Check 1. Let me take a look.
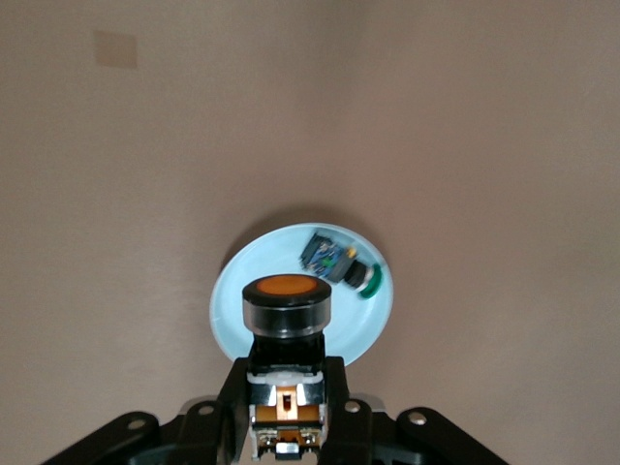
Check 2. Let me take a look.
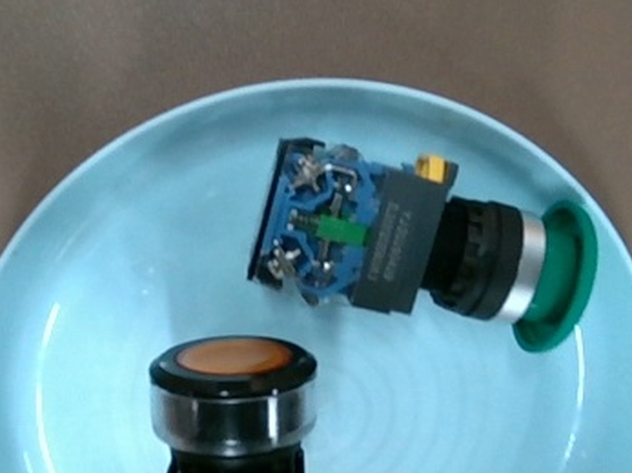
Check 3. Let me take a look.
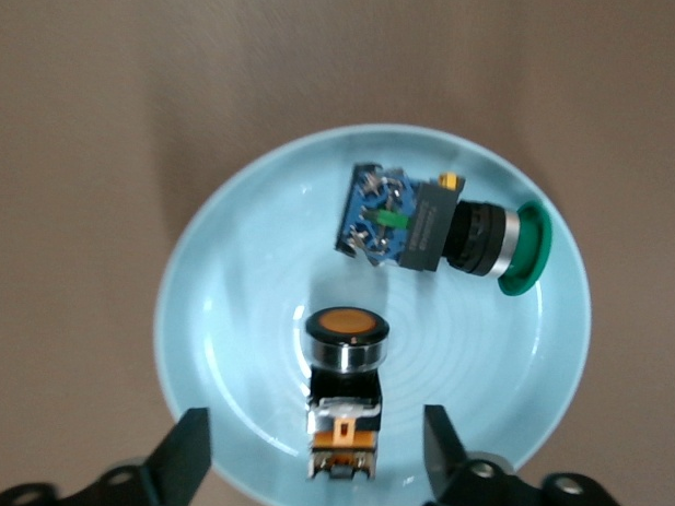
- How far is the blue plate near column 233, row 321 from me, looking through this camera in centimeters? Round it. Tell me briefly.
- About 19cm.
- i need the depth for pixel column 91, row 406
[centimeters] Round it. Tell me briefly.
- Somewhere near 21cm.
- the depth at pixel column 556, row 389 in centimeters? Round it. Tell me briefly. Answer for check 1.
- 54cm.
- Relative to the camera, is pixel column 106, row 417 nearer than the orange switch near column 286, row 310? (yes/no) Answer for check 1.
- no
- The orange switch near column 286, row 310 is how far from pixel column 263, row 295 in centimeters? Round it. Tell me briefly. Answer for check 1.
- About 1cm, straight-line.
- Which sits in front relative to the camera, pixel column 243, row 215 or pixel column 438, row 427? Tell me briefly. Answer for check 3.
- The closer one is pixel column 438, row 427.
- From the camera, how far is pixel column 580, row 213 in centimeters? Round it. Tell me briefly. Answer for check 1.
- I'd say 42cm.
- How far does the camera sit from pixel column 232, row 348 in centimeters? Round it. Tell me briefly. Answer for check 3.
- Close to 20cm.
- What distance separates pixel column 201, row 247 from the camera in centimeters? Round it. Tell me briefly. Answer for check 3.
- Roughly 17cm.
